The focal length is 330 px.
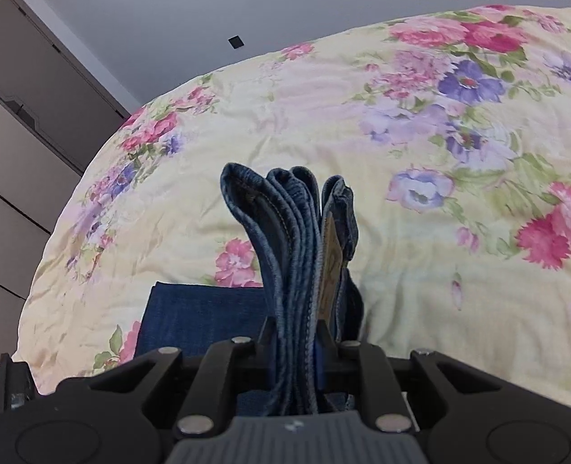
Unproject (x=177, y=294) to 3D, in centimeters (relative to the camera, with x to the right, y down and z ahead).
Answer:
(-15.8, 9.0, 47.2)

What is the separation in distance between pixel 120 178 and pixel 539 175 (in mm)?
878

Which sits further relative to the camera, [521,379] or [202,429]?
[521,379]

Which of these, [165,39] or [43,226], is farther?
[165,39]

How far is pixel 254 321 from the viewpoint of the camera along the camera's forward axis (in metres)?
0.384

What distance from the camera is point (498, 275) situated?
0.278m

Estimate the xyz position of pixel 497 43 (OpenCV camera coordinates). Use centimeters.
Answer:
(35.5, -32.5, 42.2)

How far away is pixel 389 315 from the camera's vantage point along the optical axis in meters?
0.314

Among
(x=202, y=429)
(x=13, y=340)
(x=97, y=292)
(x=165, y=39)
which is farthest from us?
(x=165, y=39)

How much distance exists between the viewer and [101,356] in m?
0.501

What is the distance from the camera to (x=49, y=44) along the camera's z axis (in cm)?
194.3

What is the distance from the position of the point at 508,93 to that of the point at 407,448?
488mm

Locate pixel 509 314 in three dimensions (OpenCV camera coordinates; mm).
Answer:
(206, 74, 255)

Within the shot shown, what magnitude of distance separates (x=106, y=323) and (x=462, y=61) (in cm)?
75.1

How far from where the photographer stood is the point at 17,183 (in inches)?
57.97

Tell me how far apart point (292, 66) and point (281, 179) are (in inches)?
24.68

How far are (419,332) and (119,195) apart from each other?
729mm

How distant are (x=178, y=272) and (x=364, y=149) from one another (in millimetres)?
331

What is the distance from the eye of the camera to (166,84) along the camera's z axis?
2503 mm

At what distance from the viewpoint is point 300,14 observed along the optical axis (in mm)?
1646

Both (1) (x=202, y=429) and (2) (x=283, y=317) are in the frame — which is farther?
(2) (x=283, y=317)

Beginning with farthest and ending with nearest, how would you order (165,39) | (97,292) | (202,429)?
(165,39)
(97,292)
(202,429)

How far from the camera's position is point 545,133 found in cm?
30.4
